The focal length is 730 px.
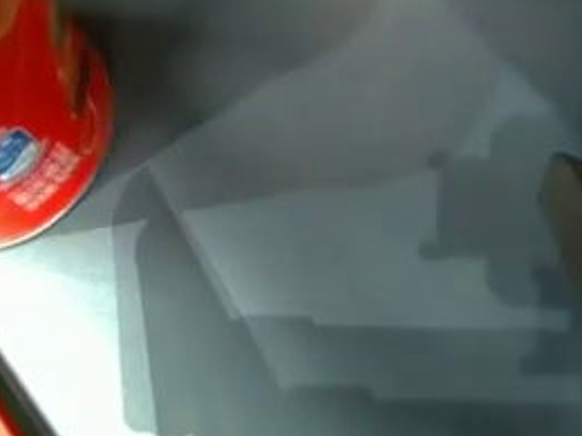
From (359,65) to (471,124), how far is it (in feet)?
0.096

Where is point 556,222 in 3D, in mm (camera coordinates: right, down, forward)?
(44, 1, 129)

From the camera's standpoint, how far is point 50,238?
171 mm

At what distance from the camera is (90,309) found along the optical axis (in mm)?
168

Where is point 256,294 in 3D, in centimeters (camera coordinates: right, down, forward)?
(-0.8, 1.8, 16.8)

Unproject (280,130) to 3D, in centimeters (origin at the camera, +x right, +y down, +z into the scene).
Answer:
(-0.3, -2.0, 17.6)

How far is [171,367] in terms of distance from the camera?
0.164 meters

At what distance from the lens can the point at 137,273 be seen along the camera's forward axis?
16.9 centimetres

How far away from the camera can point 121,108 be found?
0.178 meters

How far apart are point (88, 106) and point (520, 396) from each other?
0.369ft

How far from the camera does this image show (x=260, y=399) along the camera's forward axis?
16.3 cm

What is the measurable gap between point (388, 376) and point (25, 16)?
0.345 ft

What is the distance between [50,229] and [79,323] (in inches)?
0.94

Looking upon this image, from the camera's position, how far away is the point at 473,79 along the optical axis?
0.179 meters

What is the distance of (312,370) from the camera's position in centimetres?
16.5

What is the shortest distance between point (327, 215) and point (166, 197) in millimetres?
38

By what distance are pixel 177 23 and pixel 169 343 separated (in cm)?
7.9

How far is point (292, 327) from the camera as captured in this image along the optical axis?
166 mm
